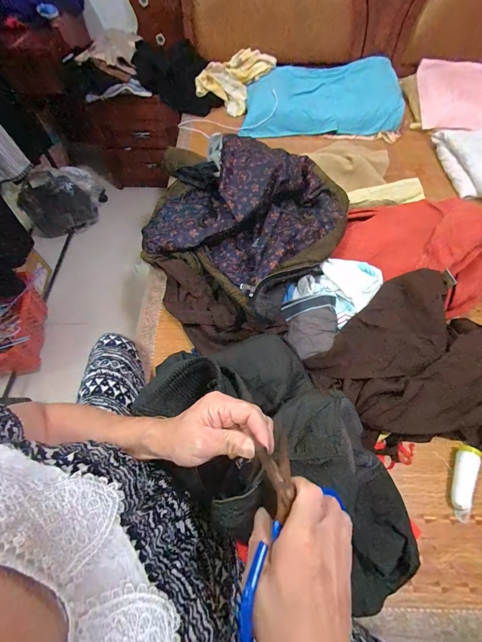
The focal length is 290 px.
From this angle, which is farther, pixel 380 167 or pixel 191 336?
pixel 380 167

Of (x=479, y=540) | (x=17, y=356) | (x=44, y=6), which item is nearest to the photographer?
(x=479, y=540)

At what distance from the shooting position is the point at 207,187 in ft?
3.120

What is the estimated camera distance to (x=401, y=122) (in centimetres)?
123.8

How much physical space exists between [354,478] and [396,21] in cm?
185.8

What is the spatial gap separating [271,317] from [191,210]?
19.85 inches

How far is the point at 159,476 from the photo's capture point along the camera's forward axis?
40.2cm

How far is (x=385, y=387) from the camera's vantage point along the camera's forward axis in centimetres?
60.7

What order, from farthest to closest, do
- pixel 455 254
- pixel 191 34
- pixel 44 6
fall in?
pixel 191 34, pixel 44 6, pixel 455 254

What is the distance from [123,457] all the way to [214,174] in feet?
2.862

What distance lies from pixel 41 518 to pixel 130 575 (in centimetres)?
7.9

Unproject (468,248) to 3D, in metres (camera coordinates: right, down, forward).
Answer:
(0.536, -0.171, 0.688)

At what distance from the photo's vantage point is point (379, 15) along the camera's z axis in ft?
4.288

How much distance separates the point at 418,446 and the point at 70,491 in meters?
0.672

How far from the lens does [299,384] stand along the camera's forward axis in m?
0.605

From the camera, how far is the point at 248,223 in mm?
829

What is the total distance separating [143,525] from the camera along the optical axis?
26.3 centimetres

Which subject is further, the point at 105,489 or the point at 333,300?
the point at 333,300

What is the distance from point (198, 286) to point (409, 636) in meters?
0.802

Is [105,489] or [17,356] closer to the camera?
[105,489]

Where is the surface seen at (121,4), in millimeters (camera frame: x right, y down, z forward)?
(-566, -1501, 1386)

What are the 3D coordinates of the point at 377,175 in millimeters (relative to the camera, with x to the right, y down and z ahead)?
(461, -490, 984)

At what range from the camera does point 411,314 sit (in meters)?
0.644
